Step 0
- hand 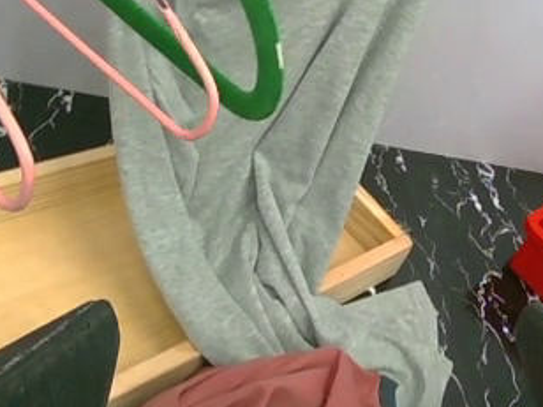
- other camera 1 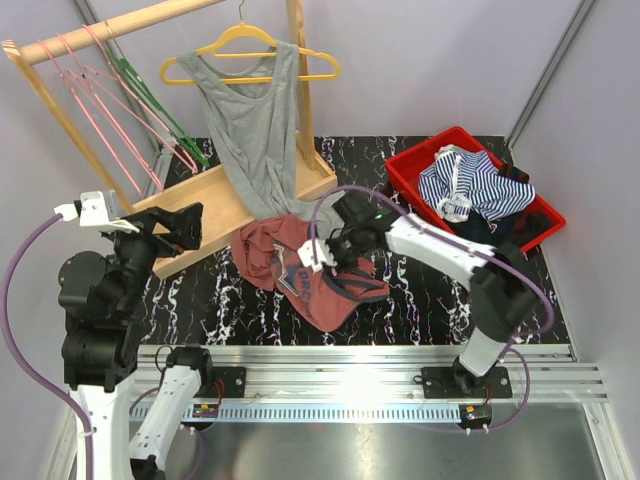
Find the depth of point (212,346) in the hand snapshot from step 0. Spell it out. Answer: Twenty-two inches.
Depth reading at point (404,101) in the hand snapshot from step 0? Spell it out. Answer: Thirty-four inches.
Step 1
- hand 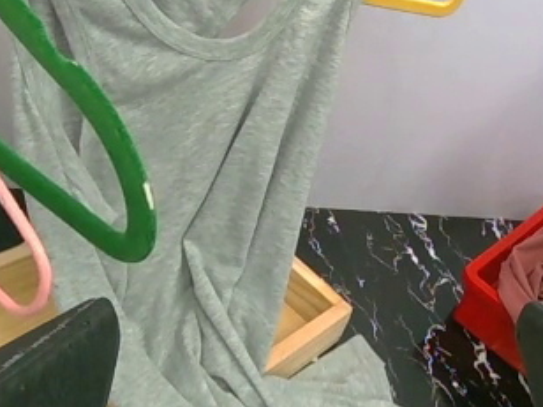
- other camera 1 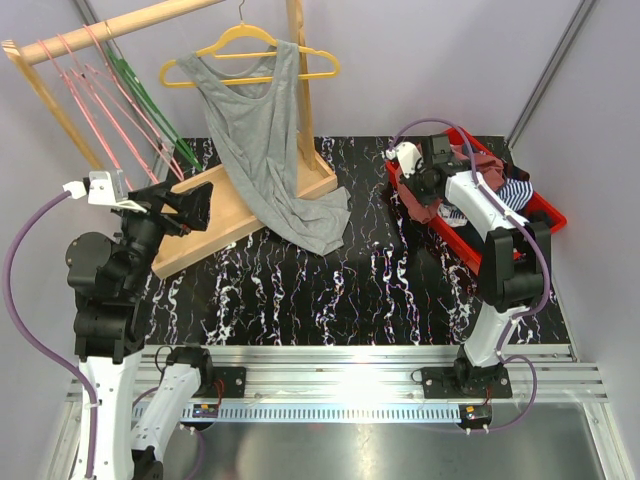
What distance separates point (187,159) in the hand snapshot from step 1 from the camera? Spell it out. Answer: Twenty-one inches.
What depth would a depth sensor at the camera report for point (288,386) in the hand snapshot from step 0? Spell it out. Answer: Nineteen inches.
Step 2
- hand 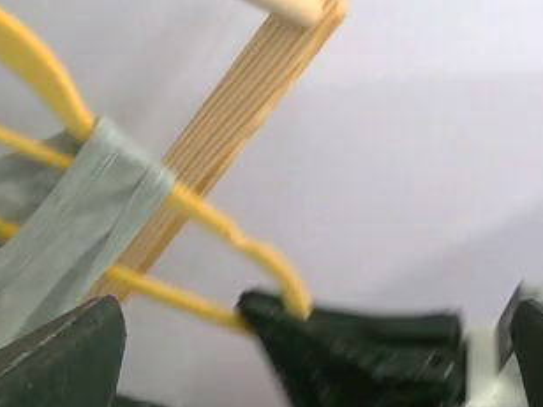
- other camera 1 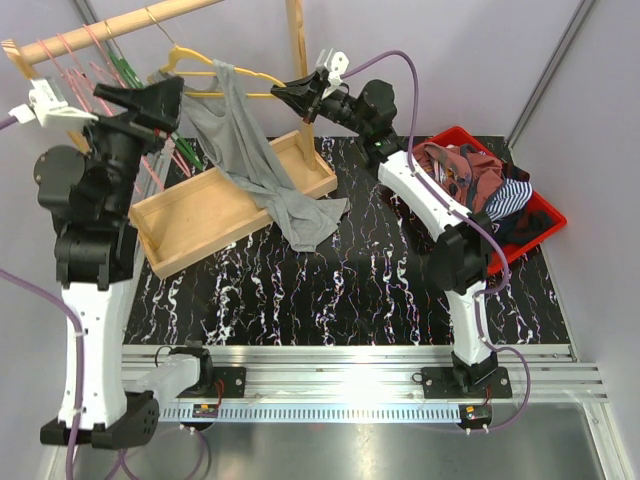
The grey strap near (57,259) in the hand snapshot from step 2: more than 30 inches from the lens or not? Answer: No.
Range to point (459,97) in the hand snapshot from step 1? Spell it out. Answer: Thirty-three inches.
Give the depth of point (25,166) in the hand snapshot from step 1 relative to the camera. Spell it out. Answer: Eleven inches.
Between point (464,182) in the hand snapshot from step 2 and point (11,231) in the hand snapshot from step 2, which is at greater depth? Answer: Point (464,182) in the hand snapshot from step 2.
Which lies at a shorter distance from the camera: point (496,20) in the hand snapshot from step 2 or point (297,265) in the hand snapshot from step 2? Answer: Point (496,20) in the hand snapshot from step 2.
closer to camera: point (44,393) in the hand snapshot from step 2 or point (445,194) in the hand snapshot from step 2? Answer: Point (44,393) in the hand snapshot from step 2.
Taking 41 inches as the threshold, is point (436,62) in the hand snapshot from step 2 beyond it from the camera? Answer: No.
